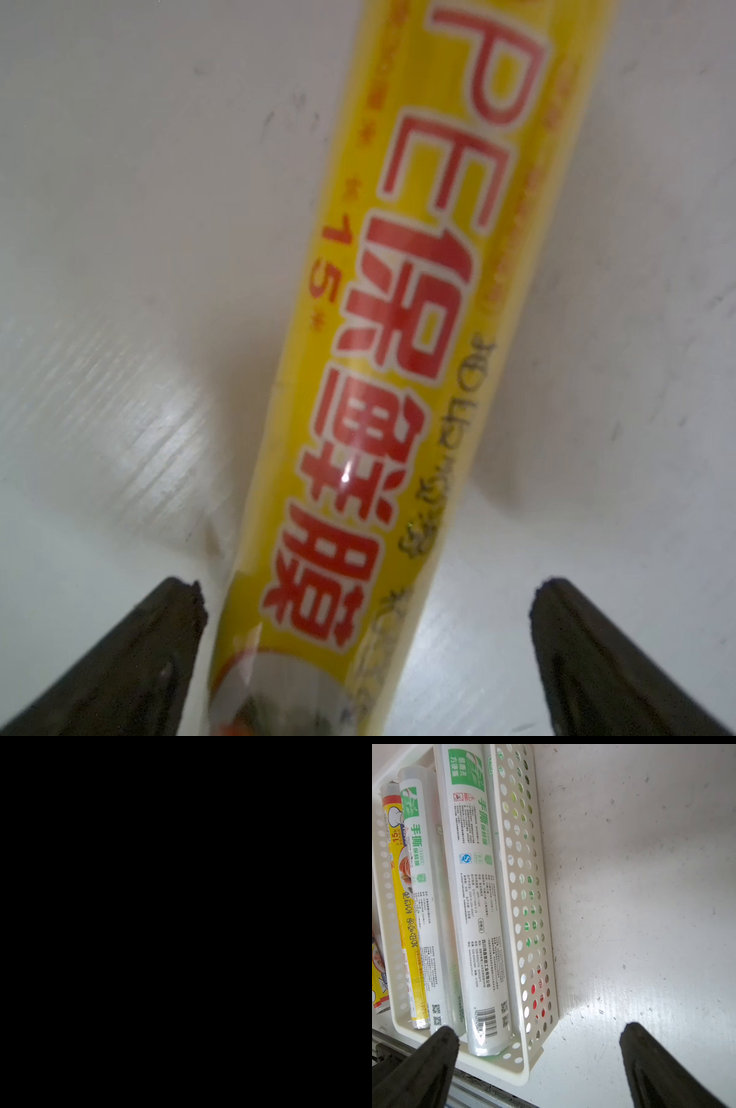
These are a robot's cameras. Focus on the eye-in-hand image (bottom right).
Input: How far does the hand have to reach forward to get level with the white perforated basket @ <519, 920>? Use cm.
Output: 10.6
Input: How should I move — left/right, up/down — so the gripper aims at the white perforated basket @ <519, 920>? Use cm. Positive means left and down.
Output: (1.3, -0.7)
